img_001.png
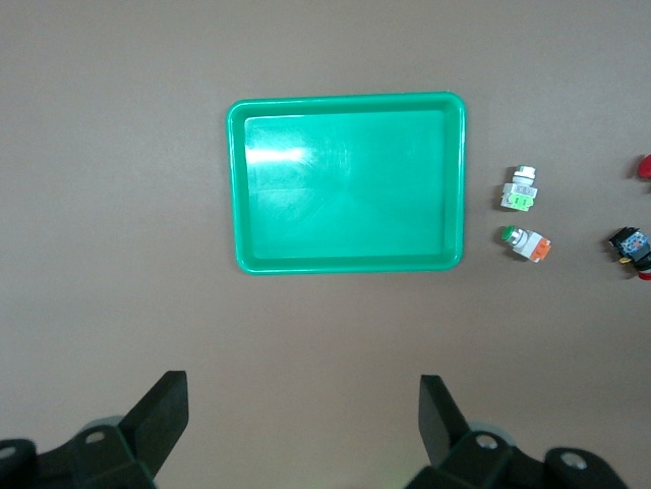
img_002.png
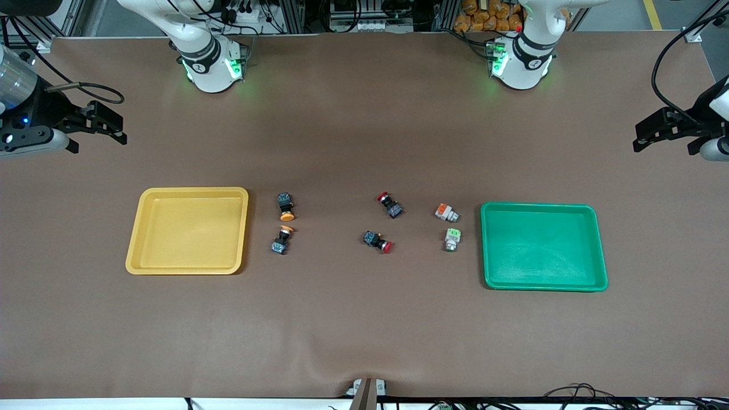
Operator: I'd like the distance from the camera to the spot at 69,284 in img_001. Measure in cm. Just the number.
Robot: 63
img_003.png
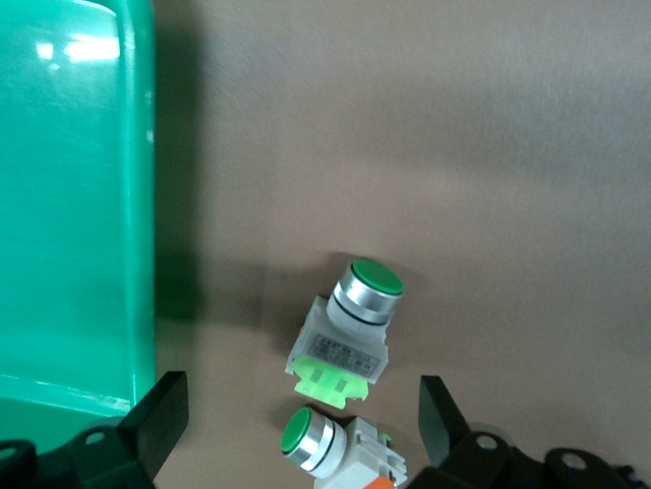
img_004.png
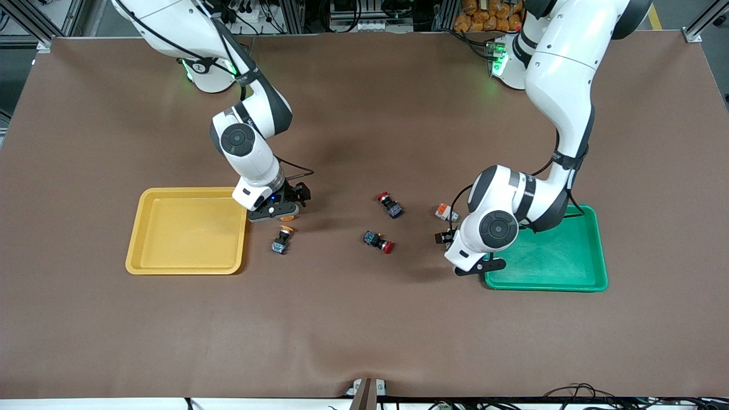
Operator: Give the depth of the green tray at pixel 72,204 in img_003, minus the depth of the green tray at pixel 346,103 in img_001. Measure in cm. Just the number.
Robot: -37
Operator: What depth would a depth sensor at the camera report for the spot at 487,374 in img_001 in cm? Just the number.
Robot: 64
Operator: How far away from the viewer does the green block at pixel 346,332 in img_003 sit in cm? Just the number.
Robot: 17
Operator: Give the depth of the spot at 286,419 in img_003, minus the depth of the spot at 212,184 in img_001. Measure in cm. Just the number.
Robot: -38
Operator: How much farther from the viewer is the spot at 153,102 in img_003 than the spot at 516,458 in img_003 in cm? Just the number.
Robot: 4
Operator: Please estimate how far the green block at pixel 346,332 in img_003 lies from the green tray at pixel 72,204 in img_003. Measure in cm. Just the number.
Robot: 14
